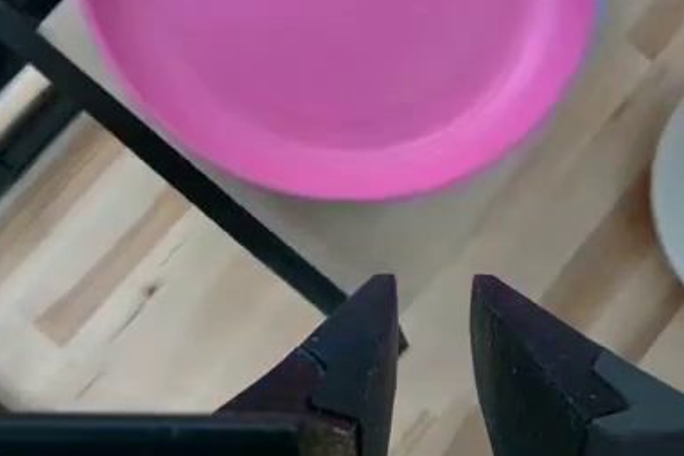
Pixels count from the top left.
Question: Please give the three-axis offset from the jaws to the pink plate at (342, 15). Give it in millimeters. Roughly is fine. Spell it out.
Answer: twenty-nine millimetres left; forty-six millimetres up; one hundred forty-four millimetres forward

